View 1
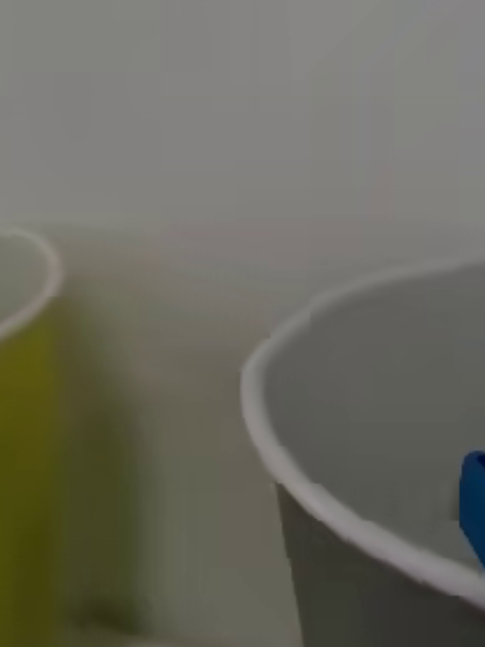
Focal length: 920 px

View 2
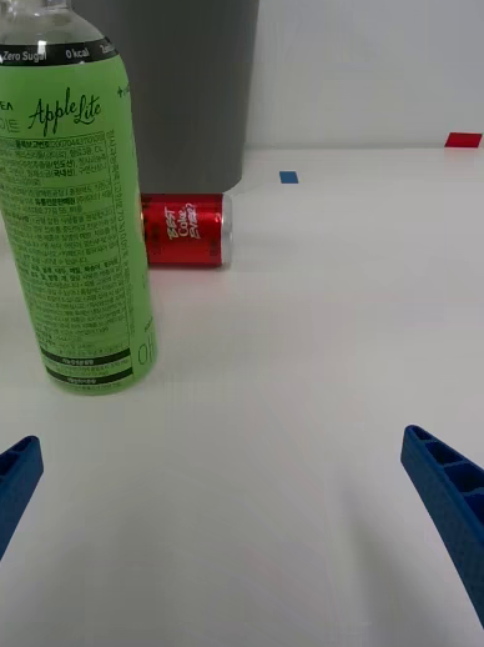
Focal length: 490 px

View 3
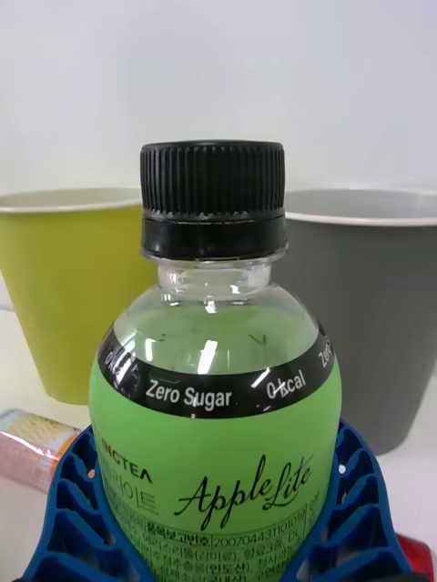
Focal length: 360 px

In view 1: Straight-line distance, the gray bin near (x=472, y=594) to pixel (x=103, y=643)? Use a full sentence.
The distance from the gray bin near (x=472, y=594) to pixel (x=103, y=643) is 0.359m.
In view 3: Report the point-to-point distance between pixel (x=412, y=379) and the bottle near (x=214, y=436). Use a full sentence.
Measured in 3D, the distance from pixel (x=412, y=379) to the bottle near (x=214, y=436) is 0.291m.
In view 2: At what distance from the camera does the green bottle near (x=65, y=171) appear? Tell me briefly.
The camera depth at the green bottle near (x=65, y=171) is 0.186m.
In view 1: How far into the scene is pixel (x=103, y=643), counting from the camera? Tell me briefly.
Along the camera's viewing axis, pixel (x=103, y=643) is 0.500m out.
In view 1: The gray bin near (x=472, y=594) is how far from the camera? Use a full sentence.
As far as I can tell, the gray bin near (x=472, y=594) is 0.182m from the camera.
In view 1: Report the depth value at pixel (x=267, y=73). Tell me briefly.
Looking through the camera, pixel (x=267, y=73) is about 0.356m away.
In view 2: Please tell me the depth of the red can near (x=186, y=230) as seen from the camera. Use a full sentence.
The camera sees the red can near (x=186, y=230) at a depth of 0.344m.
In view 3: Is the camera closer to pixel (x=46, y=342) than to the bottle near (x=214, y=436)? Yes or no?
No.
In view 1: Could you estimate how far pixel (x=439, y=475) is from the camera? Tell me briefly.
The z-distance from the camera to pixel (x=439, y=475) is 0.349m.
